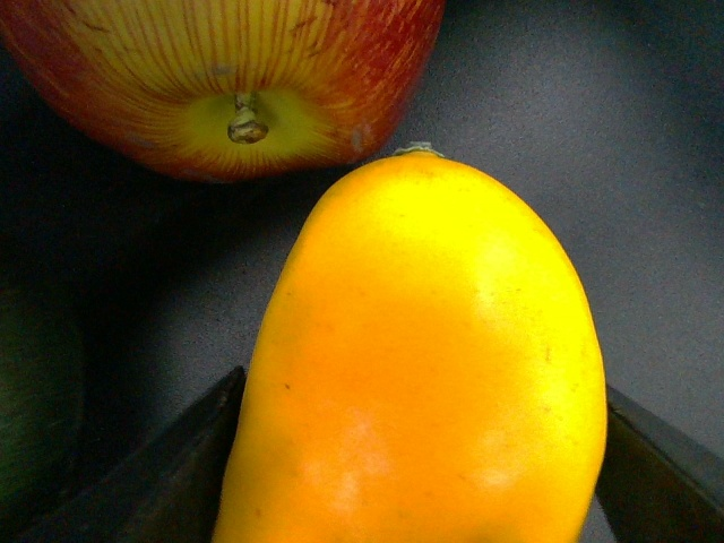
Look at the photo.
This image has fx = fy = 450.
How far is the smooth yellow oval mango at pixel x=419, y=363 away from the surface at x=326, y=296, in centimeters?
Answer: The distance is about 1.7 cm.
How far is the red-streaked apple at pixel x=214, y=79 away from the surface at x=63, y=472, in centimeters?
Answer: The distance is about 7.4 cm.
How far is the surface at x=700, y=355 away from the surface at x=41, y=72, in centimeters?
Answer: The distance is about 16.3 cm.
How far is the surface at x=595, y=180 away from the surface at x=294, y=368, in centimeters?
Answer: The distance is about 10.4 cm.
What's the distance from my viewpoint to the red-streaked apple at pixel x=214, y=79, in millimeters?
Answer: It's roughly 62 mm from the lens.
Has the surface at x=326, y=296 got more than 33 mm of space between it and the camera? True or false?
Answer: true
